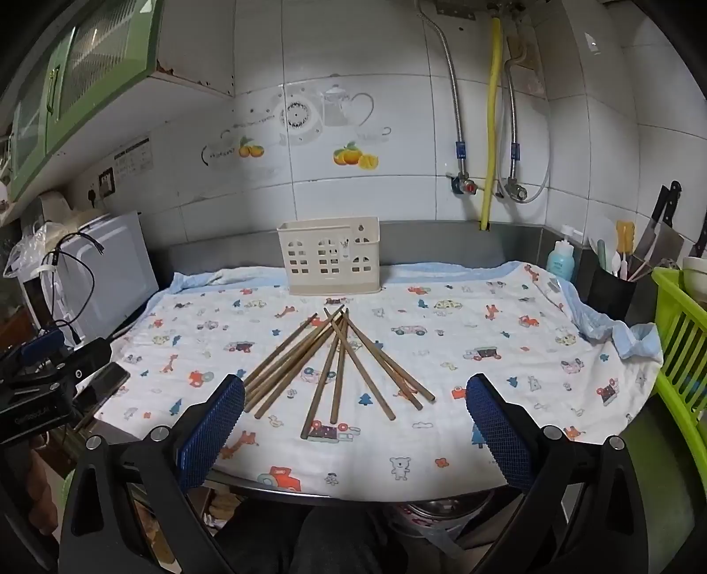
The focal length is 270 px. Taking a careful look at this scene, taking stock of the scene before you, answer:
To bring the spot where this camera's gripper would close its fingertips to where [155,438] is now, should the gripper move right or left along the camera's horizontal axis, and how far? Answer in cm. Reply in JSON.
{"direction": "left", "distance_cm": 6.1}

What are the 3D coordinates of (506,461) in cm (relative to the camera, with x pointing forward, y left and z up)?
(6.9, -5.1, -5.4)

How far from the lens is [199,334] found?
0.455 meters

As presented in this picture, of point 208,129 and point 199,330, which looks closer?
point 199,330

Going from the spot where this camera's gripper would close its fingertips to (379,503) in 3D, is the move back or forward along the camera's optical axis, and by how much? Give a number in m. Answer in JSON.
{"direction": "forward", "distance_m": 0.072}

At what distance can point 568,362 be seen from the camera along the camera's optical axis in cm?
31.0

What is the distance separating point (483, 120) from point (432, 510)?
90.6 centimetres

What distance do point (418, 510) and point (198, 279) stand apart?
31.48 inches

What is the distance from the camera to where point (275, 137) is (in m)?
0.525

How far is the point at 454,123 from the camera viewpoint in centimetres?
49.3

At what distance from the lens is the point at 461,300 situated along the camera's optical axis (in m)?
0.495

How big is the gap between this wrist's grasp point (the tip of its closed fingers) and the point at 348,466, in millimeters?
166

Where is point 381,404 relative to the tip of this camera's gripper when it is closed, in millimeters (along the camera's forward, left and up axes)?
(174, -33, -86)

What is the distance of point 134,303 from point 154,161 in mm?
394

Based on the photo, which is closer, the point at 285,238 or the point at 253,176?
the point at 285,238

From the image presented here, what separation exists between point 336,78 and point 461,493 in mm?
736

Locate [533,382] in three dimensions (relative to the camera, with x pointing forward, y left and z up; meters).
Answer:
(0.295, -0.243, -0.111)

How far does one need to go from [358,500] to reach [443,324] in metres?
0.312

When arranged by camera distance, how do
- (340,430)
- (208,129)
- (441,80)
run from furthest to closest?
(208,129), (441,80), (340,430)

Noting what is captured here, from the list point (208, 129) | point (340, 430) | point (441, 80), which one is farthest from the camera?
point (208, 129)

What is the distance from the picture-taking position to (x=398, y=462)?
0.234 m

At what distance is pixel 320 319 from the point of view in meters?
0.477

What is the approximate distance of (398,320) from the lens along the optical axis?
0.457 metres

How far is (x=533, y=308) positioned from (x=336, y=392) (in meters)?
0.402

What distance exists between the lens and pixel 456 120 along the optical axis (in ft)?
1.546

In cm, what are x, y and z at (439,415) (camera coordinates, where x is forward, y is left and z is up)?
(28.0, -9.9, -13.1)

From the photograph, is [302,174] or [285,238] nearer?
[285,238]
